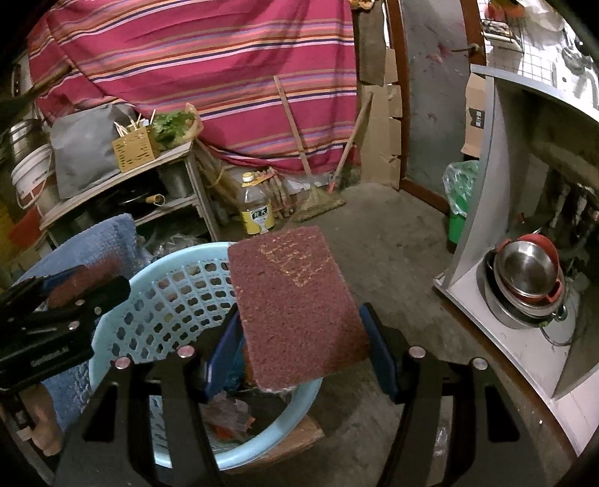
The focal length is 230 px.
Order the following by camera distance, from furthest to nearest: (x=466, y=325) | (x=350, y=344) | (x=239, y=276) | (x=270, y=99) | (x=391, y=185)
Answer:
(x=391, y=185)
(x=270, y=99)
(x=466, y=325)
(x=239, y=276)
(x=350, y=344)

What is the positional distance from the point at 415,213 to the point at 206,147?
118.0cm

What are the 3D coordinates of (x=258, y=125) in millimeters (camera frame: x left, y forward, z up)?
(224, 1092, 640)

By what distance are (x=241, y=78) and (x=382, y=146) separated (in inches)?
37.50

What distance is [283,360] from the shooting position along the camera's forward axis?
8.7 cm

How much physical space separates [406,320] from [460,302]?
8.01 inches

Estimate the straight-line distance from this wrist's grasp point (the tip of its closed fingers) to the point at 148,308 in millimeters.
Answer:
232

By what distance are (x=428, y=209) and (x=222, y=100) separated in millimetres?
1291

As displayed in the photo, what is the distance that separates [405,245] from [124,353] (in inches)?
42.32

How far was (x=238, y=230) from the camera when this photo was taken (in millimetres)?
1165

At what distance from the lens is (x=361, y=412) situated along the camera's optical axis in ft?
1.605

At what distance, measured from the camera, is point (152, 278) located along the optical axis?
24.5 centimetres

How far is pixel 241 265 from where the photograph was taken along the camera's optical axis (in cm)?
11.8

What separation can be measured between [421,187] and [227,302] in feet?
4.392

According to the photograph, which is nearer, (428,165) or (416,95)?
(416,95)

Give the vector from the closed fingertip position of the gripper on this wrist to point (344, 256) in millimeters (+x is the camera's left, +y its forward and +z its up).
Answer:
(-189, 861, -9)

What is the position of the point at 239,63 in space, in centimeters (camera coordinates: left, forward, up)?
(30.2, 84.2, 90.1)

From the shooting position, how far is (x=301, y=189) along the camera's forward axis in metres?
1.358

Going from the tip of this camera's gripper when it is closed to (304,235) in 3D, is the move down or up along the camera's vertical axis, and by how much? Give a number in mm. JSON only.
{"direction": "up", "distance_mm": 43}

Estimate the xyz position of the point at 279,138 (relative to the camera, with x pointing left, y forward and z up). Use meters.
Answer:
(0.118, 1.165, 0.590)

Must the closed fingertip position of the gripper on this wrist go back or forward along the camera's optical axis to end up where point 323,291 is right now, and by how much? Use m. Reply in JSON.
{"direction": "back", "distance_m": 0.020}

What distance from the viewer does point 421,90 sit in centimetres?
91.9

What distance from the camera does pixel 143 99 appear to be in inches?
29.02

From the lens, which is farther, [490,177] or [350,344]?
[490,177]

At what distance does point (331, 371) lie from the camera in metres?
0.085

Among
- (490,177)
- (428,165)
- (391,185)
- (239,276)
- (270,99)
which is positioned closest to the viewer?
(239,276)
